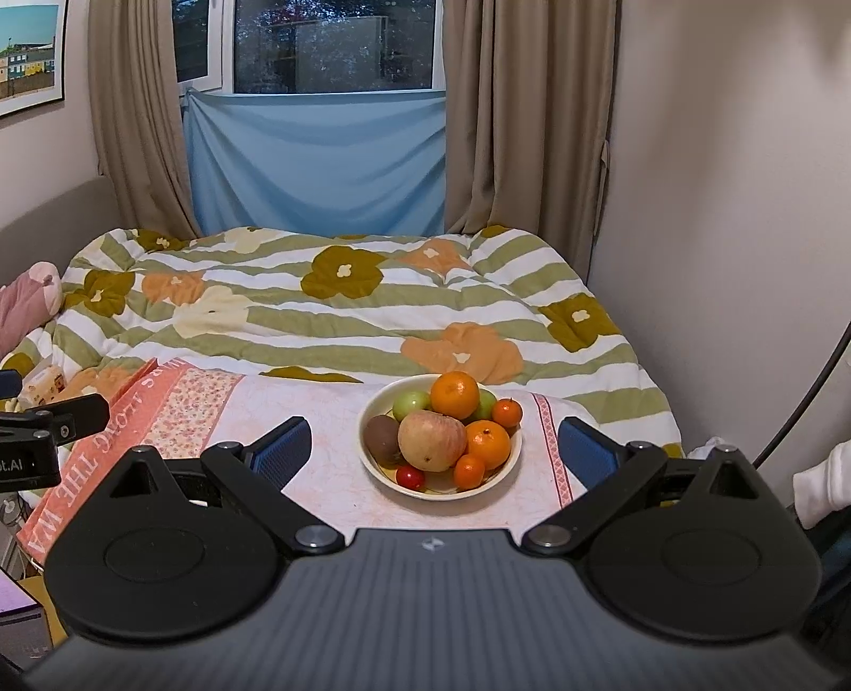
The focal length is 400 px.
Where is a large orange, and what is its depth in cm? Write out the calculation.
Position in the image: (453, 394)
Edges: (432, 386), (478, 402)
Size in pixels = sqrt((478 - 432)**2 + (402 - 386)**2) = 49 px
Actual size ~ 5.6 cm
Distance = focal length * actual size / size in pixels = 400 * 5.6 / 49 = 45.7 cm
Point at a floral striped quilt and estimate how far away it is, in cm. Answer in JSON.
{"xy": [492, 305], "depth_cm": 102.7}
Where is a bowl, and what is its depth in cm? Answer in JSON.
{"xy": [441, 488], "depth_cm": 41.4}
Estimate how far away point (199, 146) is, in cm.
137.9
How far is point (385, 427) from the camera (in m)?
0.448
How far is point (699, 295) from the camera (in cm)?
88.9
